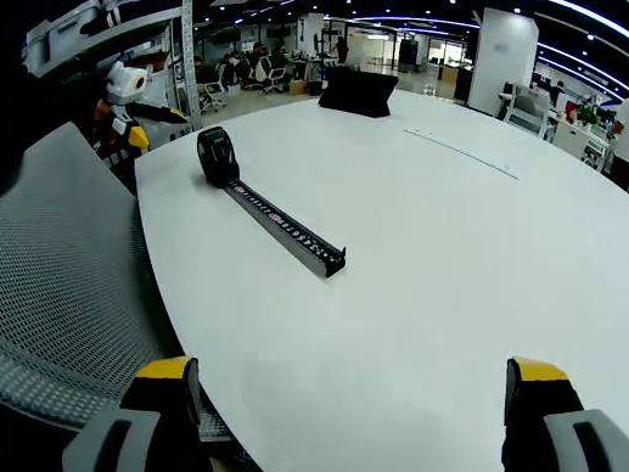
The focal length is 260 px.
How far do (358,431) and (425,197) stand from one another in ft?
1.002

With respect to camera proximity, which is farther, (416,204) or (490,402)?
(416,204)

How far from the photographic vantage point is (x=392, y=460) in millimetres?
115

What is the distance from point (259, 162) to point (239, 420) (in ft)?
1.304

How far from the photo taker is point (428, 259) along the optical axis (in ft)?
0.821

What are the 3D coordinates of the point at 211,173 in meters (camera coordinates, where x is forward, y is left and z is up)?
(0.372, 0.163, 0.097)

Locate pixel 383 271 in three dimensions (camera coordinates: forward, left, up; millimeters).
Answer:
(242, -67, -35)

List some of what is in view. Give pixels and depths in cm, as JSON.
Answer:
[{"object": "blade", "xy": [287, 231], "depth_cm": 27.5}]

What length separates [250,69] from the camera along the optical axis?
4273 millimetres

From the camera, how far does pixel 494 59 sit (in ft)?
10.231

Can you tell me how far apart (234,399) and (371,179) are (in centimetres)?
33.8

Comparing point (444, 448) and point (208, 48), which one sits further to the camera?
point (208, 48)

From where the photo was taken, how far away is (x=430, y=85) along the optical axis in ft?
15.025

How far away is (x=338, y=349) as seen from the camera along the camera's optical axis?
185mm

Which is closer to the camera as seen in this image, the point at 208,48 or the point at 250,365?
the point at 250,365

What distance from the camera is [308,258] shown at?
257 millimetres

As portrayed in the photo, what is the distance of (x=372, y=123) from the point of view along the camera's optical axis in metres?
0.604

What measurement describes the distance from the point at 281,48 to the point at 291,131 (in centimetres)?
535.4
